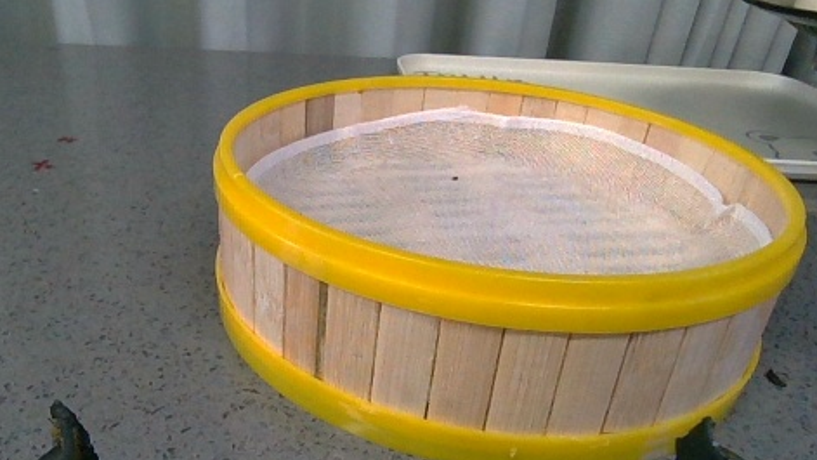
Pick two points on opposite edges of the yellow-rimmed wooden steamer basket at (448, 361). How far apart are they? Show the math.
Actual size ≈ 17.7 cm
Opposite edges: (221, 235), (769, 313)
Size in the image = √((769 - 221)² + (313 - 235)²) = 554 px
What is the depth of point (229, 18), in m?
0.687
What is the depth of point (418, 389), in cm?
20.3
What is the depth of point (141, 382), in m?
0.240
